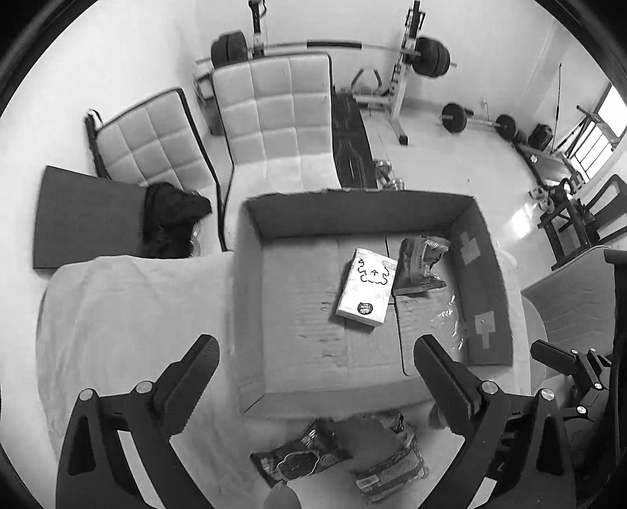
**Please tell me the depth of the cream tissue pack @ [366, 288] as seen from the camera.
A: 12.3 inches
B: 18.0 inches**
A

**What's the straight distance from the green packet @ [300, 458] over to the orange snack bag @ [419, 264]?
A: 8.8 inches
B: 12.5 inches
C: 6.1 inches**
B

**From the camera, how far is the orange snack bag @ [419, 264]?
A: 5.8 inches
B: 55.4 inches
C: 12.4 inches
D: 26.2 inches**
C

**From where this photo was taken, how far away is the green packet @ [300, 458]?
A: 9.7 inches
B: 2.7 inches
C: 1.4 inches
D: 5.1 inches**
A

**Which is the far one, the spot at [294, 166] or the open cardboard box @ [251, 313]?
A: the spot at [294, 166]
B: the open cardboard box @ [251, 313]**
A

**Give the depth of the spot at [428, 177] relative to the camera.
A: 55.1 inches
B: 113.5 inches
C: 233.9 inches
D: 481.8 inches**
A

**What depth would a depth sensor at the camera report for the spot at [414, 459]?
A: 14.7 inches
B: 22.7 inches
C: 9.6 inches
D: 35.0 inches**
C

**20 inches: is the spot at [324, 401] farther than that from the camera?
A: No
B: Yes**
A

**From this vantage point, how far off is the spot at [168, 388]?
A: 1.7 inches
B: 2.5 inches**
B

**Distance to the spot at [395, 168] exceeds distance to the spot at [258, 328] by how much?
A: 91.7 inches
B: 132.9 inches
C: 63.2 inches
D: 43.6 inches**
D

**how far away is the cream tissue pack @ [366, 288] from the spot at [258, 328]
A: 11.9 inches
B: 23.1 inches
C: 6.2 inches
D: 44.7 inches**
C

